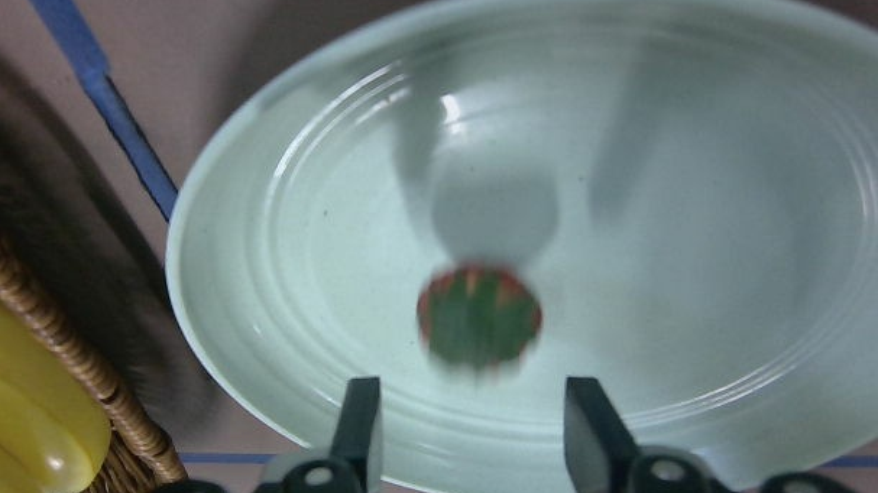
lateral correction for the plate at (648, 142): Right.
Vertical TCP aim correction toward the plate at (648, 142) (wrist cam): Up.
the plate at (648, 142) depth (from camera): 145 mm.
